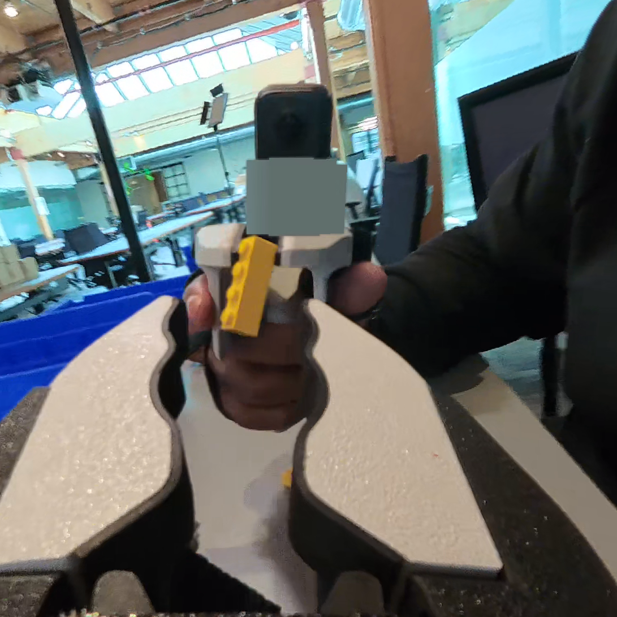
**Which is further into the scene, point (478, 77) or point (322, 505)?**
point (478, 77)

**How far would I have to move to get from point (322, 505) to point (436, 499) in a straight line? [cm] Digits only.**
1.8

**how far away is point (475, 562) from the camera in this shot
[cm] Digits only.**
6.3

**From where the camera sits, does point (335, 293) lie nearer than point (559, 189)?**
yes

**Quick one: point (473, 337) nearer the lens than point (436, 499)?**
no

